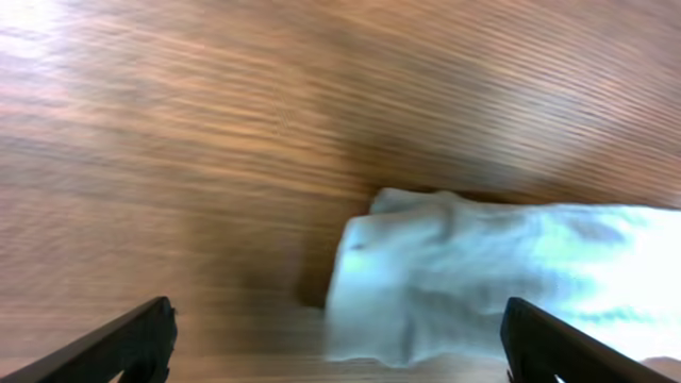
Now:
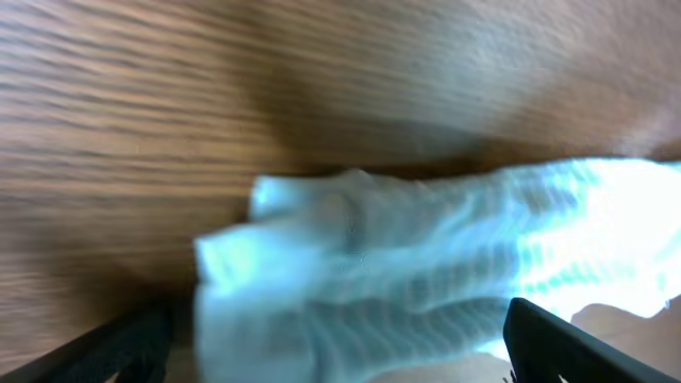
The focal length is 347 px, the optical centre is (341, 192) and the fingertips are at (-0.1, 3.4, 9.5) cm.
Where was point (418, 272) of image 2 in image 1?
[485, 279]
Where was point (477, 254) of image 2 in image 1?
[534, 273]
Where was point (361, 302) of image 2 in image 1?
[439, 294]
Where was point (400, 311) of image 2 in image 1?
[469, 309]
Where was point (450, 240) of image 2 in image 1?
[512, 256]
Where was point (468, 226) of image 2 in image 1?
[528, 245]
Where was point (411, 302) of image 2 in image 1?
[478, 304]
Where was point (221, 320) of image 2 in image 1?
[348, 285]
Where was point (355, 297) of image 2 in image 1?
[435, 288]
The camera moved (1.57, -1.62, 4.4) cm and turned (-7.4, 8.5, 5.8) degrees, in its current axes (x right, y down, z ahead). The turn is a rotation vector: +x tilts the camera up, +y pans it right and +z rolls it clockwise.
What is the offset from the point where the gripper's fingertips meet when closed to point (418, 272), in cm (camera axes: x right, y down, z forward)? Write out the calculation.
In image 1: (485, 279)
Lens distortion: small
Corrected for the turn = (485, 279) rotated by (7.4, -8.5, -5.8) degrees = (431, 218)
Shift in y = 218 - 272 = -54 px
Pixels from centre = 218 - 192 = 26 px
Depth = (focal length * move down - pixels from centre * move ahead) / shift = (347 * (-1.62) - 26 * 4.4) / (-54) = (-562.14 - 114.4) / (-54) = -676.54 / (-54) = 12.5 cm
Right of the camera = (x - centre x) * depth / focal length = (418 - 341) * 12.5 / 347 = 2.8 cm
Down from the camera = (y - centre y) * depth / focal length = (272 - 192) * 12.5 / 347 = 2.9 cm
From the fingertips = (right, down, depth) - fingertips = (2.8, 2.9, 12.5) - (-0.1, 3.4, 9.5) = (2.9, -0.5, 3.0) cm
Would closing now pinch that exact spot? no
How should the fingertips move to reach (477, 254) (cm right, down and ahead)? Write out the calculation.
In image 1: (534, 273)
Lens distortion: small
Corrected for the turn = (534, 273) rotated by (7.4, -8.5, -5.8) degrees = (473, 207)
Shift in y = 207 - 254 = -47 px
Pixels from centre = 207 - 192 = 15 px
Depth = (focal length * move down - pixels from centre * move ahead) / shift = (347 * (-1.62) - 15 * 4.4) / (-47) = (-562.14 - 66) / (-47) = -628.14 / (-47) = 13.4 cm
Right of the camera = (x - centre x) * depth / focal length = (477 - 341) * 13.4 / 347 = 5.3 cm
Down from the camera = (y - centre y) * depth / focal length = (254 - 192) * 13.4 / 347 = 2.4 cm
From the fingertips = (right, down, depth) - fingertips = (5.3, 2.4, 13.4) - (-0.1, 3.4, 9.5) = (5.4, -1.0, 3.9) cm
Would closing now pinch that exact spot? no
